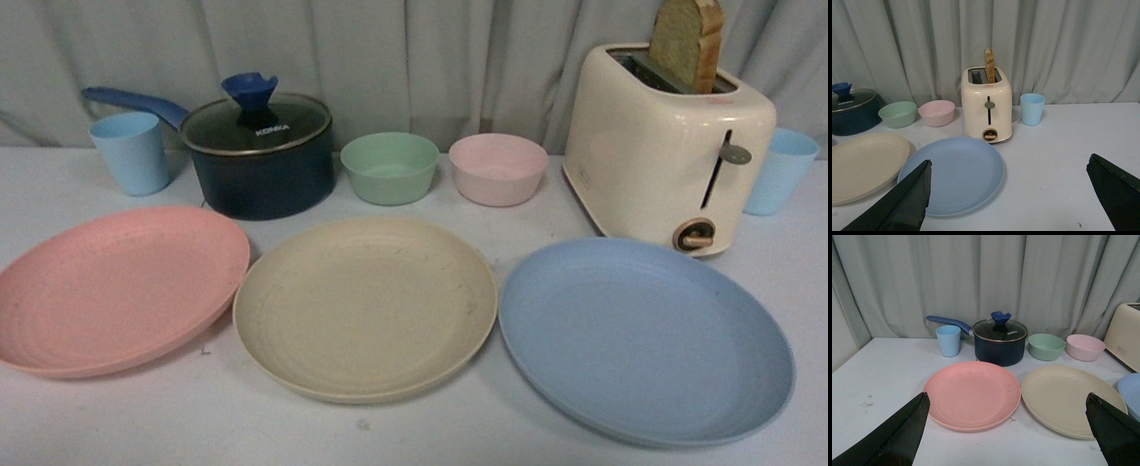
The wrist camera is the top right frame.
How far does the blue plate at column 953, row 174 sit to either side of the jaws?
left: 8.4 centimeters
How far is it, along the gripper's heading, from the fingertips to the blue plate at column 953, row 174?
23.3 centimeters
